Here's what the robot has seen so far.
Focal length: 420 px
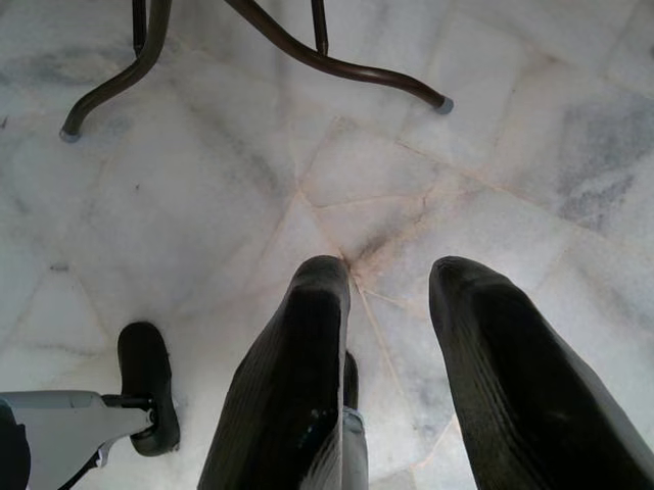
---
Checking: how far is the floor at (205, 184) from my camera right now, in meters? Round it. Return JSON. {"result_m": 0.68}
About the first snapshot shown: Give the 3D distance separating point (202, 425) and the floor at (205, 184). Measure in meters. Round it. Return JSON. {"result_m": 0.38}
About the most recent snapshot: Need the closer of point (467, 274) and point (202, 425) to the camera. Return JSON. {"result": "point (467, 274)"}
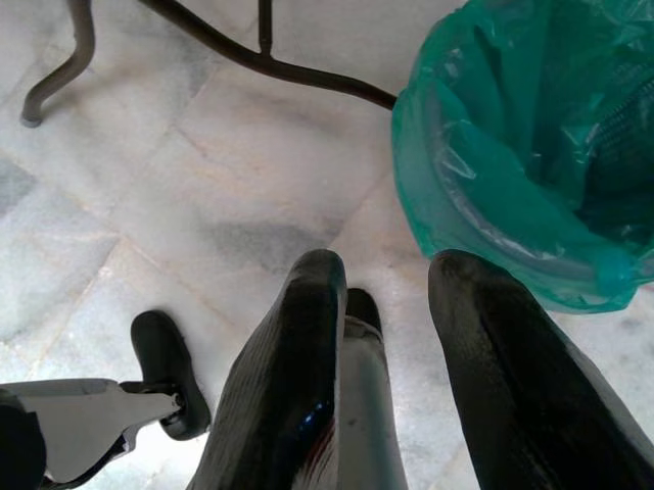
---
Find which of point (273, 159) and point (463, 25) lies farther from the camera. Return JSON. {"result": "point (273, 159)"}
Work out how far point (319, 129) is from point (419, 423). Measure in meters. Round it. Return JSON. {"result_m": 0.46}
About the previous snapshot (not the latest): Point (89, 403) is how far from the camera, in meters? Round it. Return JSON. {"result_m": 0.44}
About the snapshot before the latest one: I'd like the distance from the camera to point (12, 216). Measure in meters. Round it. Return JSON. {"result_m": 0.68}
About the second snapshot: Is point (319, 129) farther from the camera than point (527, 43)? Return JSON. {"result": true}
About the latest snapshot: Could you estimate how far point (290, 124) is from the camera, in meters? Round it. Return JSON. {"result_m": 0.65}
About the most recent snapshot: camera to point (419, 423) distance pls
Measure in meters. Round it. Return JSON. {"result_m": 0.59}
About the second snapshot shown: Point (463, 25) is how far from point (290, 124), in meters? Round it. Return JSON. {"result_m": 0.35}
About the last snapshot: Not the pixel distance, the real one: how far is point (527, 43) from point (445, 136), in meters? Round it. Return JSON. {"result_m": 0.13}
